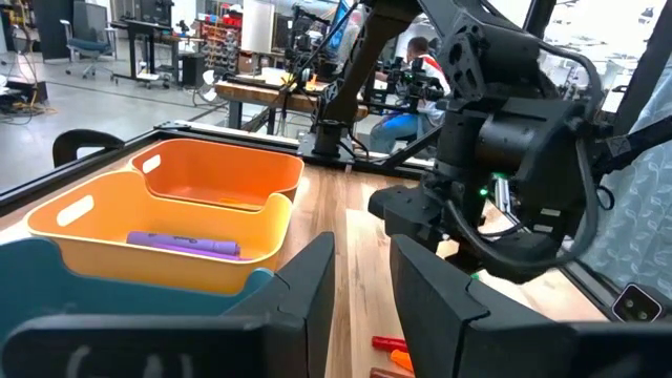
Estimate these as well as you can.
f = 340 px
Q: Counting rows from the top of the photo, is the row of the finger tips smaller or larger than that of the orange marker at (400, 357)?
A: smaller
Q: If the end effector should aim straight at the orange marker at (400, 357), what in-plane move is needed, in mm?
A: right by 45 millimeters, down by 190 millimeters
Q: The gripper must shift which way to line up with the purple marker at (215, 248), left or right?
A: left
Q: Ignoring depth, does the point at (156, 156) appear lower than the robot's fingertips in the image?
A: no
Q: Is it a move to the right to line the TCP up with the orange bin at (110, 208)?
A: no
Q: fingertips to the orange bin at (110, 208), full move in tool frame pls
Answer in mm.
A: left by 264 millimeters, down by 90 millimeters, forward by 247 millimeters
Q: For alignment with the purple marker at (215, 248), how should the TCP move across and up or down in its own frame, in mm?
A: left by 144 millimeters, down by 128 millimeters
